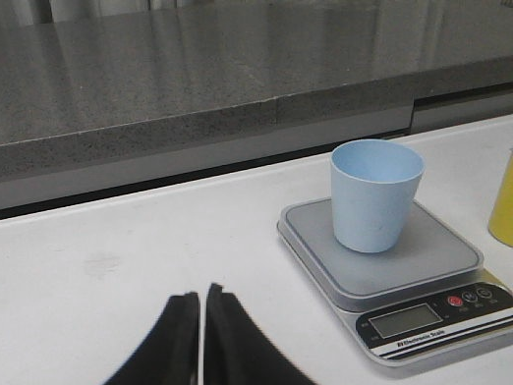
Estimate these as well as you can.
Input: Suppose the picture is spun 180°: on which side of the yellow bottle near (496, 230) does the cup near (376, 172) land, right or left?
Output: right
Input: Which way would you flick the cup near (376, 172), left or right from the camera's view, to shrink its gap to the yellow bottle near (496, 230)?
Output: right
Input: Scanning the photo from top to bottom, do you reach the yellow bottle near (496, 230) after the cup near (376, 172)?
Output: yes
